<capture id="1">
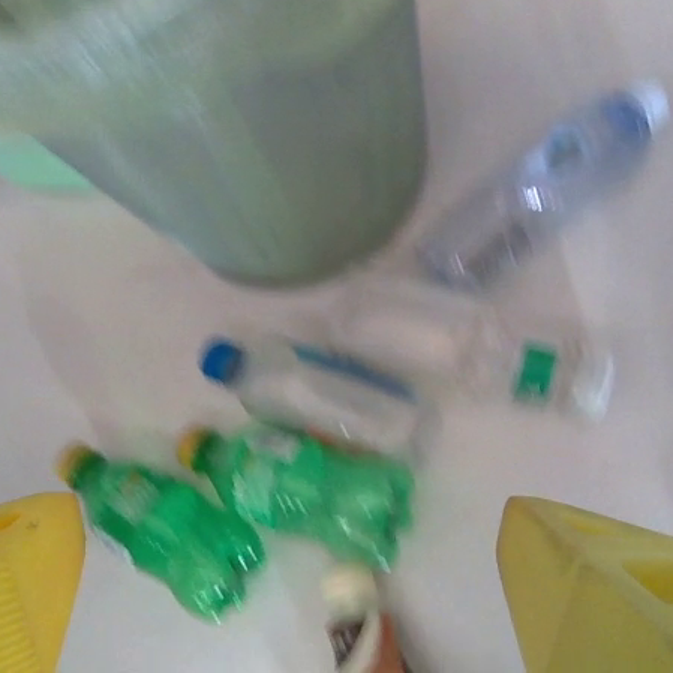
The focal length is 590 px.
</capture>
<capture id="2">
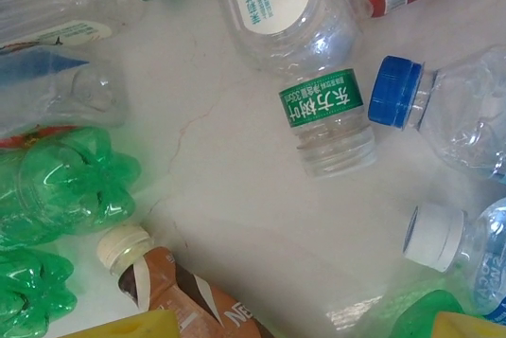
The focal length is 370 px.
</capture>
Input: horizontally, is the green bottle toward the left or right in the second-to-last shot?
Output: Left.
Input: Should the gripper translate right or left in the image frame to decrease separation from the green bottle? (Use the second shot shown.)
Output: Left.
